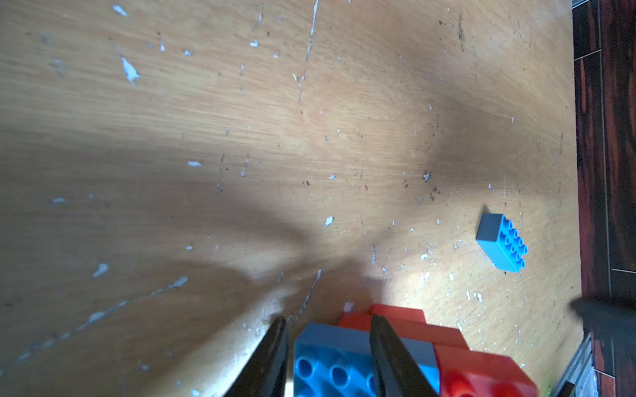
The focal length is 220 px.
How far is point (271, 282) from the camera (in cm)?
11.4
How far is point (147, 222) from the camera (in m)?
0.088
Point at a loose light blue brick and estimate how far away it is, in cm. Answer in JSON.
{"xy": [502, 242], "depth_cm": 22.2}
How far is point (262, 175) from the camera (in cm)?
11.2
